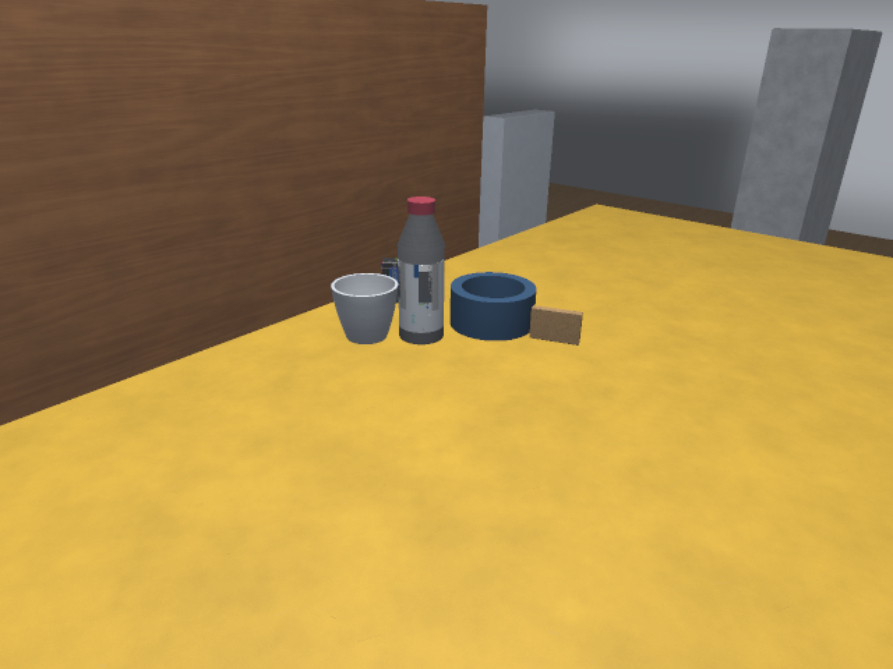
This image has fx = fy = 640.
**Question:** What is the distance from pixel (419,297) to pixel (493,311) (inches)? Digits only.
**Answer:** 3.4

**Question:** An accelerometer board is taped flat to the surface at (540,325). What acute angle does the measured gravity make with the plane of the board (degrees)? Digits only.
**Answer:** 0

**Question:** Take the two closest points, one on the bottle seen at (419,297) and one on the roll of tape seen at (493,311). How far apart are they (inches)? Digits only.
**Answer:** 0.6

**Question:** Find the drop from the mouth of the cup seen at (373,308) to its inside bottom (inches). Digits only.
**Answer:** 2.4

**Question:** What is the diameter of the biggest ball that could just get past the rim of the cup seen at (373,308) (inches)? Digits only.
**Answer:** 2.7

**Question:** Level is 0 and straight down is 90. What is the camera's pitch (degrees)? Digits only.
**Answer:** 25

